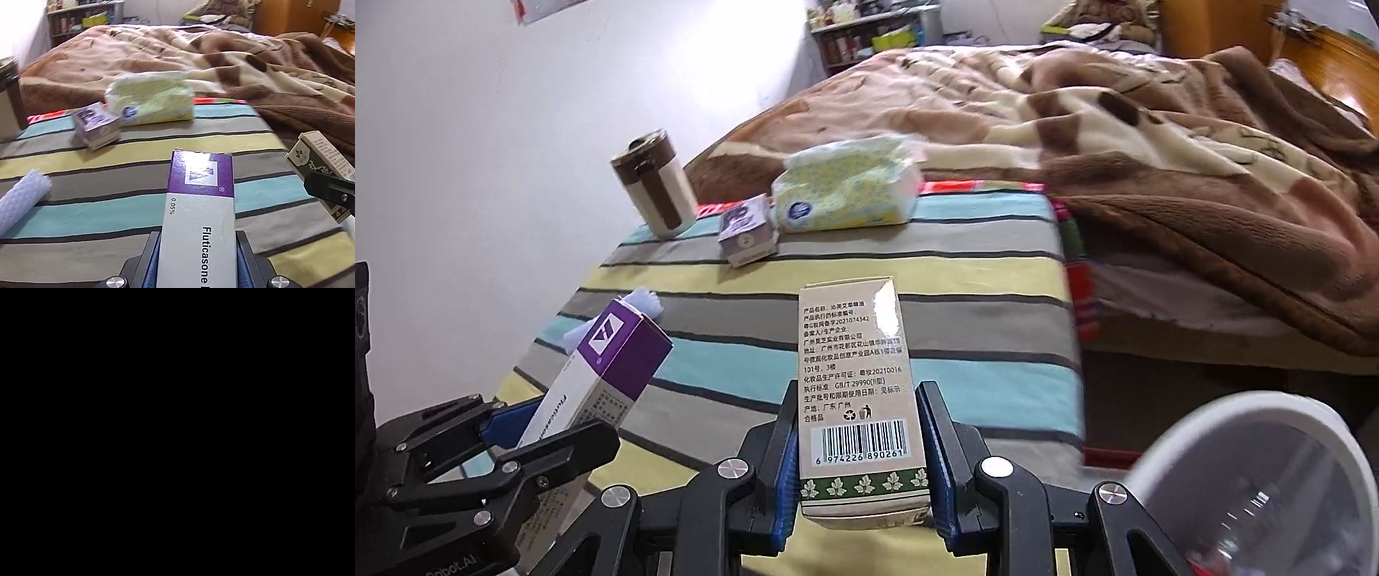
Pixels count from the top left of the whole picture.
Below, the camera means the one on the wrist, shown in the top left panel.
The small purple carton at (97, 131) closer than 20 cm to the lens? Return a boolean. false
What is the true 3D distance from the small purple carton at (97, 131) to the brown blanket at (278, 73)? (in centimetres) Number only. 62.6
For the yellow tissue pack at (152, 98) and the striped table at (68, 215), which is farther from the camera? yellow tissue pack
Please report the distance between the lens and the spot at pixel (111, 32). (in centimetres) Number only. 125.5
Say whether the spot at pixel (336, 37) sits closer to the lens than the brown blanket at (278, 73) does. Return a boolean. false
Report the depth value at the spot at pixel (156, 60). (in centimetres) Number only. 82.6
